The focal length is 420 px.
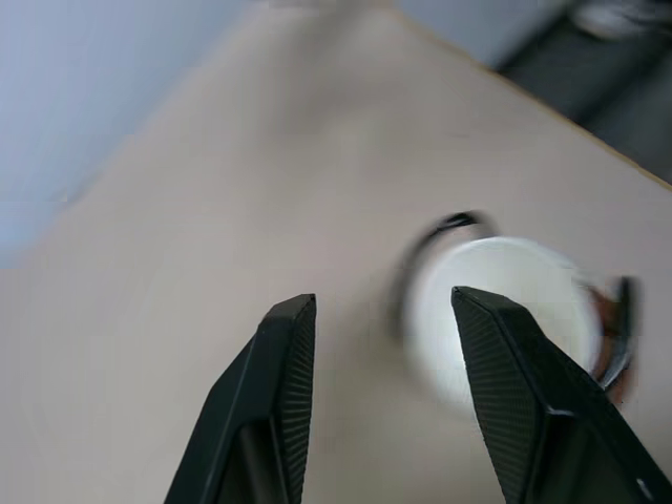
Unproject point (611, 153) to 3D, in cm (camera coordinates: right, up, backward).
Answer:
(17.3, 6.3, -25.7)

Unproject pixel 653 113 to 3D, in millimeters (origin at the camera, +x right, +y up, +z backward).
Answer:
(648, 286, -833)

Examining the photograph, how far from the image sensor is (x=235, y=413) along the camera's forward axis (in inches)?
2.46

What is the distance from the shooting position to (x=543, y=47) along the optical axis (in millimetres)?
899

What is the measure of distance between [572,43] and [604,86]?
11.8 cm

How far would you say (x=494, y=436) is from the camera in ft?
0.262

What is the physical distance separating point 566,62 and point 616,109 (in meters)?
0.148

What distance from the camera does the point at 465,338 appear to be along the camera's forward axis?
0.097 m

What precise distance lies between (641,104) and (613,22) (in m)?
0.199

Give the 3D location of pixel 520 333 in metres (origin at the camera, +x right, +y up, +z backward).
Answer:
(0.033, -0.014, -0.073)

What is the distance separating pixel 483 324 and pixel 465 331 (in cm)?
1.4

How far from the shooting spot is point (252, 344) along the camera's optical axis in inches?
2.96

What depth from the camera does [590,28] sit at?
0.892m

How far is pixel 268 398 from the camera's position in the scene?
0.208 feet

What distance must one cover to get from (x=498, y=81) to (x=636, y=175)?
4.68 inches

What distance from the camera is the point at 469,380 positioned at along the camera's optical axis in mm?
94

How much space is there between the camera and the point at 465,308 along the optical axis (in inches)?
3.75
